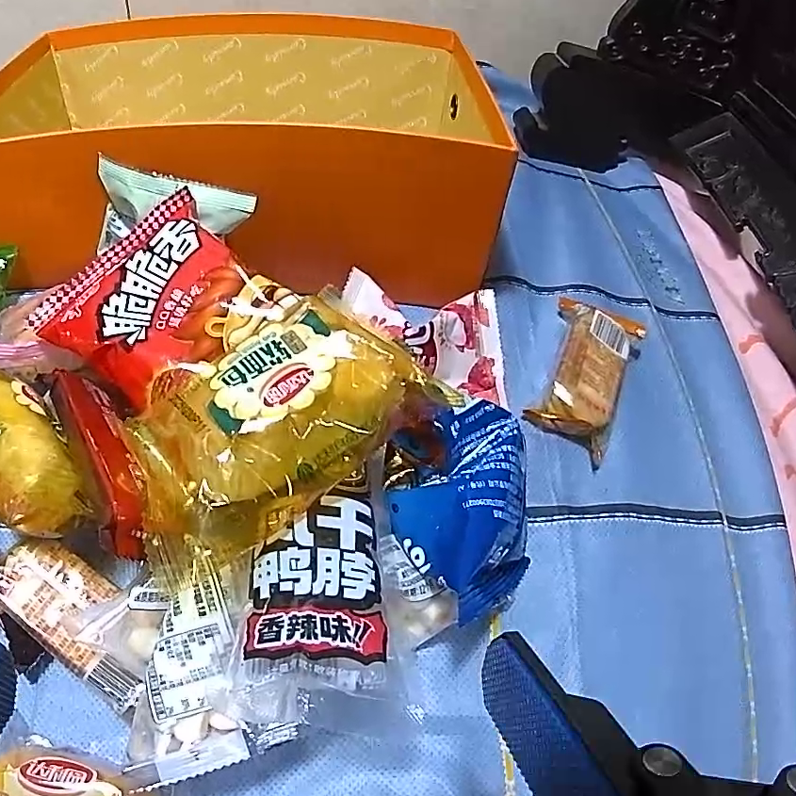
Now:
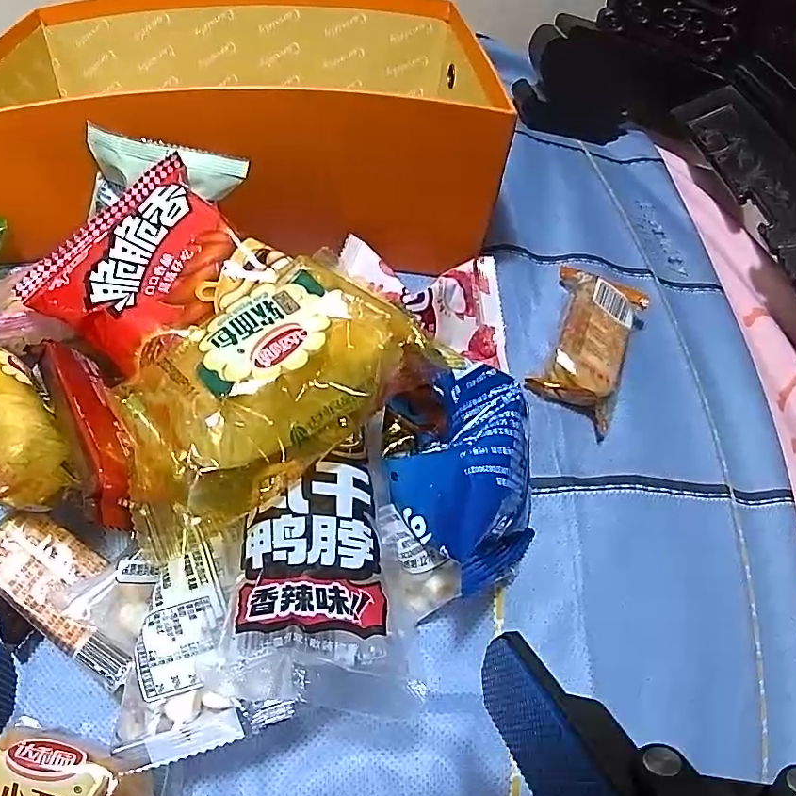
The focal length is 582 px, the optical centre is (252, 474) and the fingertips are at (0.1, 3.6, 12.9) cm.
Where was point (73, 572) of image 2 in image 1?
[85, 597]
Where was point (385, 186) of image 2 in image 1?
[389, 220]
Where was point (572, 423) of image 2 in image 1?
[568, 453]
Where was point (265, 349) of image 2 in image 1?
[273, 388]
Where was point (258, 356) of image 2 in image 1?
[267, 395]
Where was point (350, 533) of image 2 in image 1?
[353, 565]
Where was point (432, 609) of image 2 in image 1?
[431, 634]
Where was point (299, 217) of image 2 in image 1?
[303, 247]
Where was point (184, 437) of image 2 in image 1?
[194, 471]
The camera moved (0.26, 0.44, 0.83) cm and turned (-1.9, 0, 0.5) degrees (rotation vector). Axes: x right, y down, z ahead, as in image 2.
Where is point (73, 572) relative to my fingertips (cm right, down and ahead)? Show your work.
Match in image 1: (85, 597)
Lens distortion: small
Without the rotation = (85, 597) rotated by (1.9, 0, -0.5) degrees = (87, 578)
Shift in x = 87 - 73 = 14 px
Pixels from centre = 87 - 252 = -165 px
Depth = (focal length * move right - pixels from centre * move ahead) / shift = (582 * 0.26 - (-165) * 0.83) / 14 = (151.32 - (-136.95)) / 14 = 288.27 / 14 = 20.6 cm
Right of the camera ≈ -6.6 cm
Down from the camera ≈ 3.6 cm
From the fingertips = (right, down, depth) - fingertips = (-6.6, 3.6, 20.6) - (0.1, 3.6, 12.9) = (-6.7, 0.0, 7.7) cm
Between the fingers? no
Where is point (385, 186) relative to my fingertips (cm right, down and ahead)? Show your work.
Match in image 1: (389, 220)
Lens distortion: too large to triangulate
Depth by eye ≈ 26.3 cm
Right of the camera ≈ 6.7 cm
Down from the camera ≈ -14.5 cm
From the fingertips = (right, down, depth) - fingertips = (6.7, -14.5, 26.3) - (0.1, 3.6, 12.9) = (6.6, -18.1, 13.4) cm
Between the fingers? no
